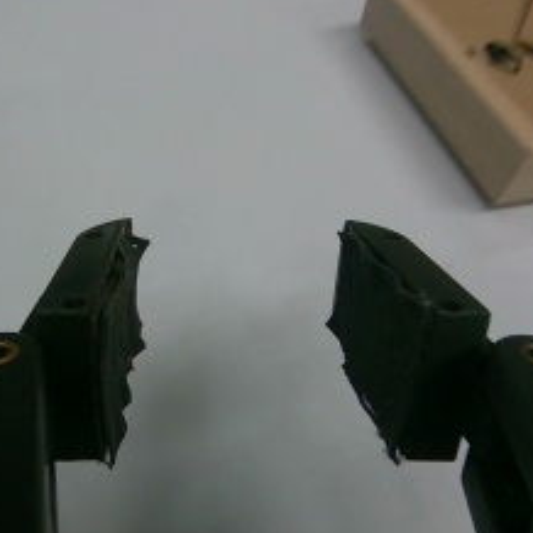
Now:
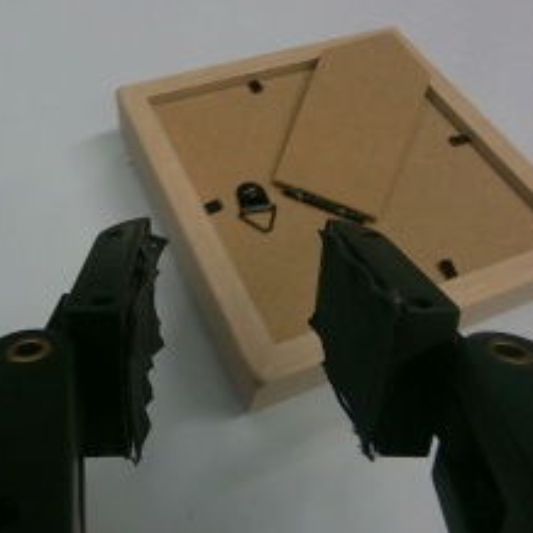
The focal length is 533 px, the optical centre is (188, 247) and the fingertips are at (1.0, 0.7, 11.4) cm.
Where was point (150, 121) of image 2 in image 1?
out of view
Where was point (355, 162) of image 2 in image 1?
out of view
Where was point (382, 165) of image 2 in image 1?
out of view
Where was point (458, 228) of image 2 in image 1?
out of view
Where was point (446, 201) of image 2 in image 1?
out of view
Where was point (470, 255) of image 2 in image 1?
out of view
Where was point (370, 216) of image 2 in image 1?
out of view
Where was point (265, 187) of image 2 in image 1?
[507, 47]
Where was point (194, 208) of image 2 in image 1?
[457, 54]
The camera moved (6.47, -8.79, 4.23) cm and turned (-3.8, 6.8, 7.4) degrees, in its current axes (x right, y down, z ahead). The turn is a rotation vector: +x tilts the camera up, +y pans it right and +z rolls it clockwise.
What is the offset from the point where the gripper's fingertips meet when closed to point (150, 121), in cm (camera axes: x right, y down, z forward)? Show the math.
In image 1: out of view, so can't triangulate
Estimated depth: about 18.3 cm
Right of the camera = (x - centre x) * depth / focal length = (150 - 188) * 18.3 / 533 = -1.3 cm
Down from the camera = (y - centre y) * depth / focal length = (121 - 247) * 18.3 / 533 = -4.3 cm
Offset = (right, down, depth) - fingertips = (-1.3, -4.3, 18.3) - (1.0, 0.7, 11.4) = (-2.3, -5.0, 6.9) cm
Would the fingertips close on that exact spot? no
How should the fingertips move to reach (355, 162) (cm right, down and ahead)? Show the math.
In image 1: out of view, so can't triangulate
Estimated depth: about 17.4 cm
Right of the camera = (x - centre x) * depth / focal length = (355 - 188) * 17.4 / 533 = 5.5 cm
Down from the camera = (y - centre y) * depth / focal length = (162 - 247) * 17.4 / 533 = -2.8 cm
Offset = (right, down, depth) - fingertips = (5.5, -2.8, 17.4) - (1.0, 0.7, 11.4) = (4.5, -3.5, 6.0) cm
Would the fingertips close on that exact spot? no
